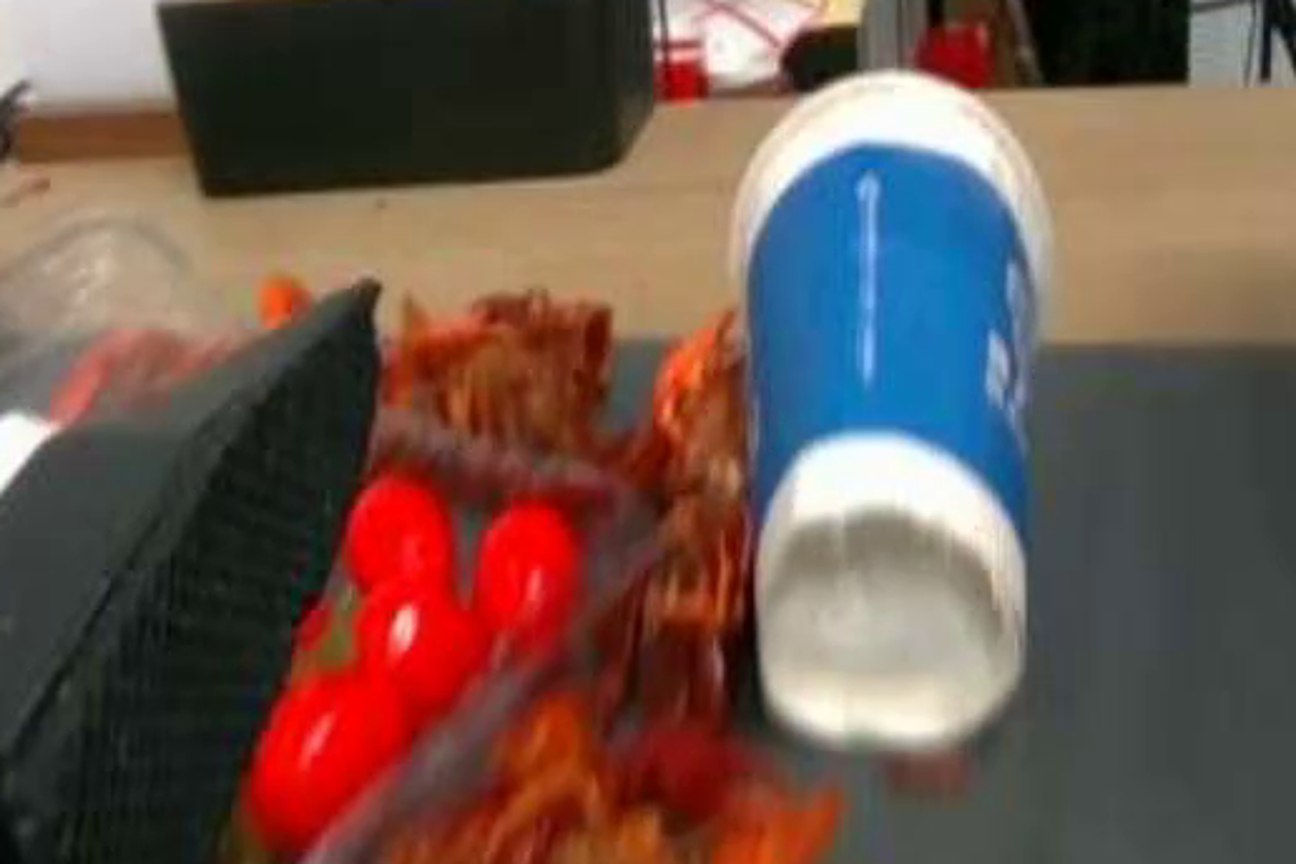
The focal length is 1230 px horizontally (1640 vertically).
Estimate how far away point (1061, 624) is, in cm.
29.8
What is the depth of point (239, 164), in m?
0.614
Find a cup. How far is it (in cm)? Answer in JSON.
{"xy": [892, 395], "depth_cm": 26.1}
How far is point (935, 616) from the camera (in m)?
0.255
